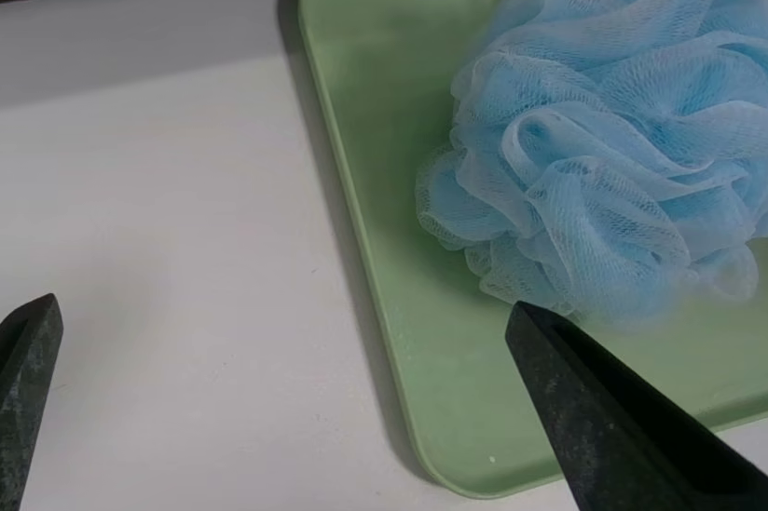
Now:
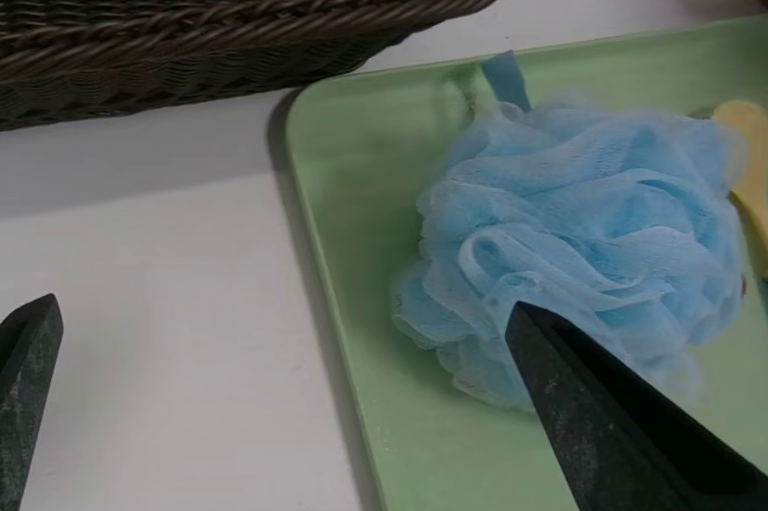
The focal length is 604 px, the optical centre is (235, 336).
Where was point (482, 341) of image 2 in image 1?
[520, 238]
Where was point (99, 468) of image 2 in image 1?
[107, 383]
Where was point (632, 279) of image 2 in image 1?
[701, 163]
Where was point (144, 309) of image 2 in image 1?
[147, 211]
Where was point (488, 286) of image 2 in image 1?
[534, 175]
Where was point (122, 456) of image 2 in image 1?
[131, 370]
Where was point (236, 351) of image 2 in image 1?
[249, 255]
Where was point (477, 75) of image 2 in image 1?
out of view
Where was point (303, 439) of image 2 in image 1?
[322, 348]
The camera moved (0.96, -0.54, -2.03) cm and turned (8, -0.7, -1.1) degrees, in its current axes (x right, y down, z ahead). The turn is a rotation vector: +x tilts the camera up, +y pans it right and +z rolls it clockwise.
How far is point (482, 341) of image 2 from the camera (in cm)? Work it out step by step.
Same point in image 1: (520, 238)
Lens distortion: small
With the camera's turn undone = (520, 238) rotated by (-8, 0.7, 1.1) degrees = (527, 328)
Disparity in x = 527 − 482 = 45 px
Pixels from centre = 527 − 235 = 292 px
Depth = (focal length × move right − pixels from centre × move ahead) ÷ disparity = (604 × 0.96 − 292 × (-2.03)) ÷ 45 = (579.84 − (-592.76)) ÷ 45 = 1172.6 ÷ 45 = 26.1 cm
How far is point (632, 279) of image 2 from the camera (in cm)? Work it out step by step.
Same point in image 1: (701, 163)
Lens distortion: small
With the camera's turn undone = (701, 163) rotated by (-8, 0.7, 1.1) degrees = (702, 259)
Disparity in x = 702 − 632 = 70 px
Pixels from centre = 702 − 235 = 467 px
Depth = (focal length × move right − pixels from centre × move ahead) ÷ disparity = (604 × 0.96 − 467 × (-2.03)) ÷ 70 = (579.84 − (-948.01)) ÷ 70 = 1527.85 ÷ 70 = 21.8 cm
